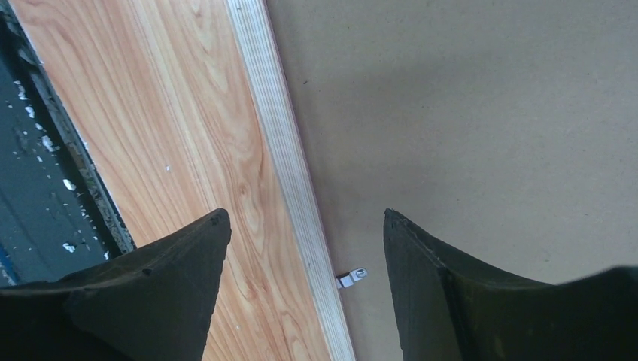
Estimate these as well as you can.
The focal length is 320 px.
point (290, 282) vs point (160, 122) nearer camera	Point (160, 122).
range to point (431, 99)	16 centimetres.
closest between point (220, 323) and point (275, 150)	Point (275, 150).
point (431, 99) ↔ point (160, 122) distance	14 centimetres.
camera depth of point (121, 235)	19 centimetres.
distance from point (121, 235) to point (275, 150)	11 centimetres.
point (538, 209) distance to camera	18 centimetres.
